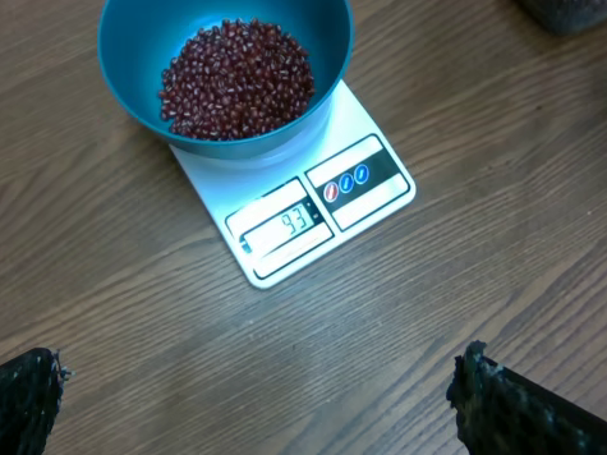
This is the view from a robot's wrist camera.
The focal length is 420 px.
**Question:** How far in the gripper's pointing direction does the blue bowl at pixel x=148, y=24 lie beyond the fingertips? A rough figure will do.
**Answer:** 11 in in the pointing direction.

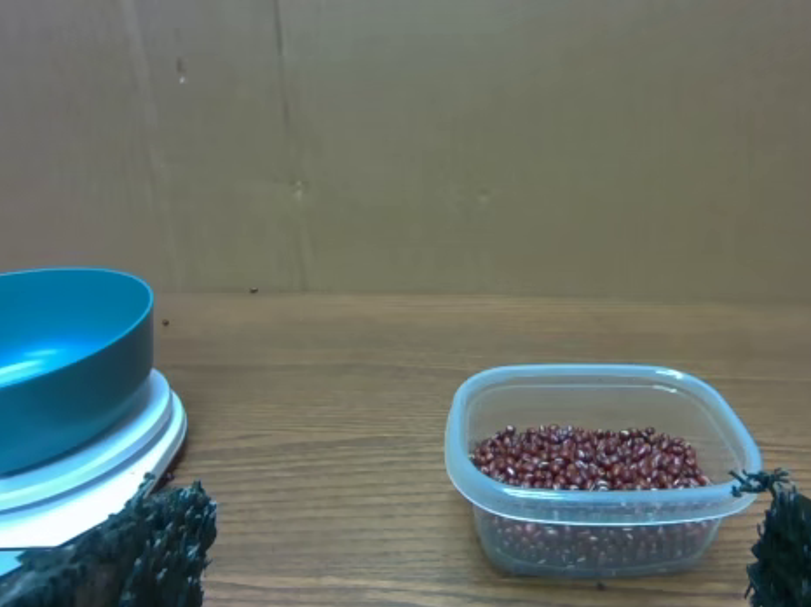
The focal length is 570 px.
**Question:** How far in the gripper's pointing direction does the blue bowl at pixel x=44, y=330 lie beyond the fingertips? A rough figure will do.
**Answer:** 11 in in the pointing direction.

